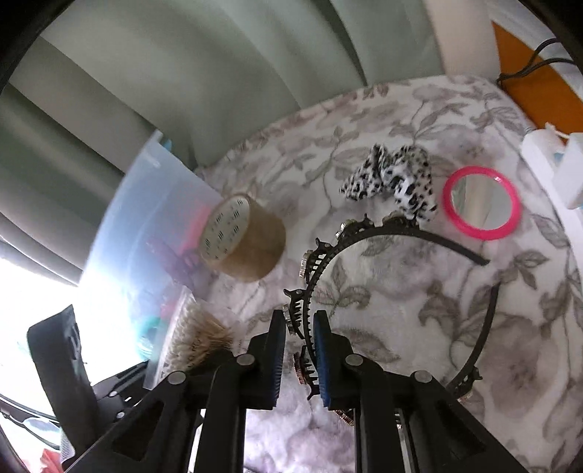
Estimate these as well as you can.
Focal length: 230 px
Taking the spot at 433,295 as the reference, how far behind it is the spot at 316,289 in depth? approximately 5.9cm
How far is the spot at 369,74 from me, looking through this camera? approximately 25.1cm
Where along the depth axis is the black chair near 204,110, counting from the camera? not in view
